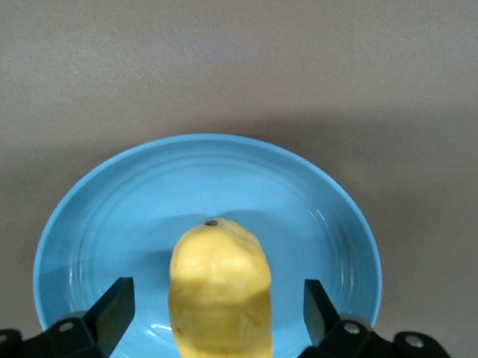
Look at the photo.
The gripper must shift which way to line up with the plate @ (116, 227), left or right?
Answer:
left
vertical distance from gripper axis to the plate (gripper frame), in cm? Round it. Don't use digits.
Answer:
three centimetres up
